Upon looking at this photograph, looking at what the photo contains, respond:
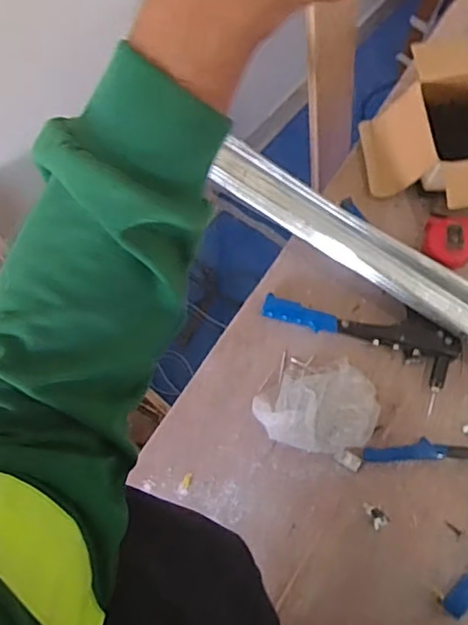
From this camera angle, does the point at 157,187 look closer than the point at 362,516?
Yes

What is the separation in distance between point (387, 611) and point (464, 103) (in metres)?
0.65

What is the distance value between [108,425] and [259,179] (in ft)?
1.65

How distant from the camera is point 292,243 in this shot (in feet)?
2.57

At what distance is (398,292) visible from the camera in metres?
0.72

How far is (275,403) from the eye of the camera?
701mm

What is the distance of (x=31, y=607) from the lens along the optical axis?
23.0cm

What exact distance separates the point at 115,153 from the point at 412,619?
0.63 meters

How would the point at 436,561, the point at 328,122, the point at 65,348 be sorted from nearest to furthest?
the point at 65,348
the point at 436,561
the point at 328,122

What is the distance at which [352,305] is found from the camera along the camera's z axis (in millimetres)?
767

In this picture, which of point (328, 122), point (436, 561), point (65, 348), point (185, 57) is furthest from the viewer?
point (328, 122)

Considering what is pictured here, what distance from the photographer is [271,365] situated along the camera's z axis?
740 mm

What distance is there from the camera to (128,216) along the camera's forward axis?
24.7 centimetres

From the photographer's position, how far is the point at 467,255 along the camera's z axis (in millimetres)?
753

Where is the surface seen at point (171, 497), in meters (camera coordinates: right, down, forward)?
(-0.076, 0.226, 0.696)

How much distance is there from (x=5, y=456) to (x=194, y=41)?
19.5 centimetres

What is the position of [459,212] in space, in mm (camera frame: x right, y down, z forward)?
(286, -125, 765)

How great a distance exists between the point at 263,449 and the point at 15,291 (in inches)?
19.35

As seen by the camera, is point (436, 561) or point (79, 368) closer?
point (79, 368)

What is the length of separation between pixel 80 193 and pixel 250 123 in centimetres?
138.1

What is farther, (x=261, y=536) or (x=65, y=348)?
(x=261, y=536)

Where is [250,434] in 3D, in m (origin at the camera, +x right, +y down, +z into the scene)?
(0.021, 0.151, 0.714)

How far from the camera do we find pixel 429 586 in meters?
0.66
